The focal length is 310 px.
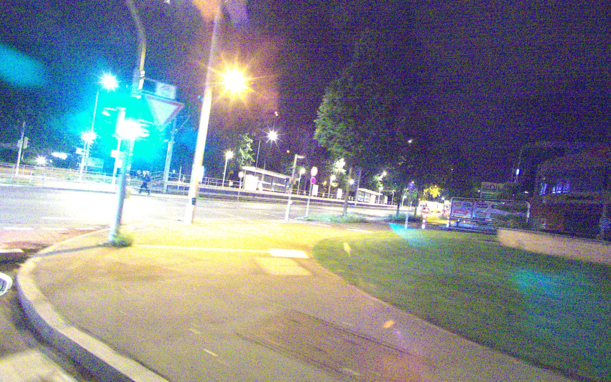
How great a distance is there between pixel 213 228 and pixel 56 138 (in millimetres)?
41860

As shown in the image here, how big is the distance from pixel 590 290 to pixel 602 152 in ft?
164

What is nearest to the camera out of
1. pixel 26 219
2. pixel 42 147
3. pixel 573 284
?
pixel 573 284

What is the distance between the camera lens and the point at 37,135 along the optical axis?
40.8 m

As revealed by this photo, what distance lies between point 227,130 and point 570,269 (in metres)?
52.7

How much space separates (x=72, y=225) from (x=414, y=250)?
31.4ft

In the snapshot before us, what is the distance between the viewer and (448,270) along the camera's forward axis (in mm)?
5846

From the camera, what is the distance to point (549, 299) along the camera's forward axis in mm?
4568

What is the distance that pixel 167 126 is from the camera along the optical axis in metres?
7.37

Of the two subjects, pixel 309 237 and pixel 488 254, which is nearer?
pixel 488 254

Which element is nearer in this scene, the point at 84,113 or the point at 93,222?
the point at 93,222

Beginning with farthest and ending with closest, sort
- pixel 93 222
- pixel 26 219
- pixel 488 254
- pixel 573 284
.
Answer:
pixel 93 222, pixel 26 219, pixel 488 254, pixel 573 284

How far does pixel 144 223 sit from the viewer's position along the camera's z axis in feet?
34.6

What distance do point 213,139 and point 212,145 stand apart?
218 inches

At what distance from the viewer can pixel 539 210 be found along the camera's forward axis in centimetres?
5396

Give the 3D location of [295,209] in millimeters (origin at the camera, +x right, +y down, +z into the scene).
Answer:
(-1078, 990, 30769)

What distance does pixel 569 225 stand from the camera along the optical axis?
5186 cm

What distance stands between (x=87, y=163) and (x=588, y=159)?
6505cm

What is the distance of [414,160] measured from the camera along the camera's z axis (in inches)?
1299

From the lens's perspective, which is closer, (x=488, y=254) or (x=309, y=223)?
(x=488, y=254)

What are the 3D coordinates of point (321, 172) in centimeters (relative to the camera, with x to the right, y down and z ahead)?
(374, -669, 7892)

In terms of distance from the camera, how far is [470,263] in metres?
6.06

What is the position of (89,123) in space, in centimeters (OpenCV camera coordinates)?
(-2891, -971, 4173)
